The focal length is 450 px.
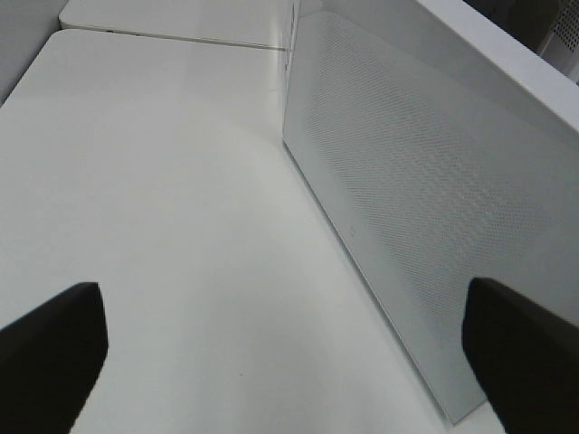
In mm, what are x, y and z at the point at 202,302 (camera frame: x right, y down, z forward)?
(-74, 92, 389)

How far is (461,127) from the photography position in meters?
0.262

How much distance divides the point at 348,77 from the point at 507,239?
180mm

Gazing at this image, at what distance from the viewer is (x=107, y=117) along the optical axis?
1.762 feet

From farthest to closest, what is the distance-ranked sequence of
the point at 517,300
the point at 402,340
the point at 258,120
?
the point at 258,120 → the point at 402,340 → the point at 517,300

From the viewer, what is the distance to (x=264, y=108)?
1.900 feet

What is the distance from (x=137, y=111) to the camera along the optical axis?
1.804ft

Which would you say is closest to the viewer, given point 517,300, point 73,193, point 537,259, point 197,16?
point 517,300

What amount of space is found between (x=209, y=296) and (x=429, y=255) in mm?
191

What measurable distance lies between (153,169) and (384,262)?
10.51 inches

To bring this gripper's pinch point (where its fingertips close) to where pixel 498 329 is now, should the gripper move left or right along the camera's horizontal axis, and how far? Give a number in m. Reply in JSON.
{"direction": "right", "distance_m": 0.049}

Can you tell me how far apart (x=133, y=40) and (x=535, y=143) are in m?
0.591

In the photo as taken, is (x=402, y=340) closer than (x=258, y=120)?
Yes

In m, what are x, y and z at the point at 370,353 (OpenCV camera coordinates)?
(0.069, 0.130, 0.373)

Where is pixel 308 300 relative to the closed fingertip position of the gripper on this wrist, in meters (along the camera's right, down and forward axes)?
(0.018, 0.061, 0.280)

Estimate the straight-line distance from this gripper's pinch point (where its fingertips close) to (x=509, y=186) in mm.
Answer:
173

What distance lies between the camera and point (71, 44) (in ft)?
2.075

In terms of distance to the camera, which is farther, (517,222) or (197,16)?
(197,16)

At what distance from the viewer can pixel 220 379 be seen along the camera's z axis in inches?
13.68

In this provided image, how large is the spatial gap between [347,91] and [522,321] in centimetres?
29.8

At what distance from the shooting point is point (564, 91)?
0.717ft

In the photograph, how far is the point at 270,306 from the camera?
393 mm

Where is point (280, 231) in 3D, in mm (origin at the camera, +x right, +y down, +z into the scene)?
(-8, 35, 449)

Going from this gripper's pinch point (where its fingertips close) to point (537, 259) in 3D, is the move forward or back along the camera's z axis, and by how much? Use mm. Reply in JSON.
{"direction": "forward", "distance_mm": 116}

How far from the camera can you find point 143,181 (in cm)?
47.6

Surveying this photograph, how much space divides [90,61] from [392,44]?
463 millimetres

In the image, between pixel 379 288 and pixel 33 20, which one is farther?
pixel 33 20
